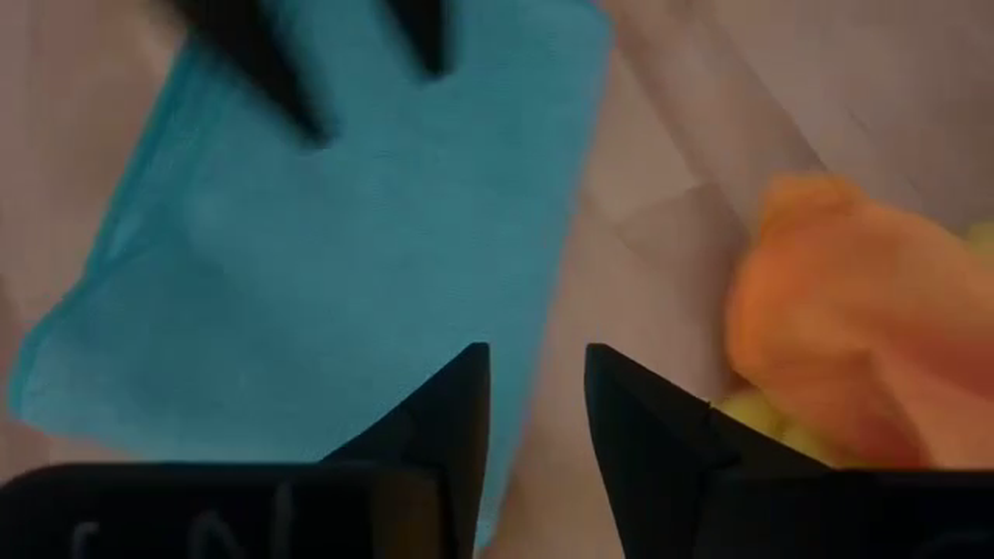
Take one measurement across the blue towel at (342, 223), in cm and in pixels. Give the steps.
Real size ≈ 16.2 cm
Edges: (129, 169), (555, 277)
Size in pixels = √((555 - 129)² + (277 - 169)²) = 439 px
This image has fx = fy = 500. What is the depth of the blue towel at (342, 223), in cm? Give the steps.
Depth = focal length · real size / size in pixels = 500 · 16.2 / 439 = 18.5 cm
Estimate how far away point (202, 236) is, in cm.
17.8
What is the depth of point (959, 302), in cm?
12.9
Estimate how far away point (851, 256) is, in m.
0.14
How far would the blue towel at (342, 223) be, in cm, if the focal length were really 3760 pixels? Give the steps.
Depth = focal length · real size / size in pixels = 3760 · 16.2 / 439 = 138.8 cm
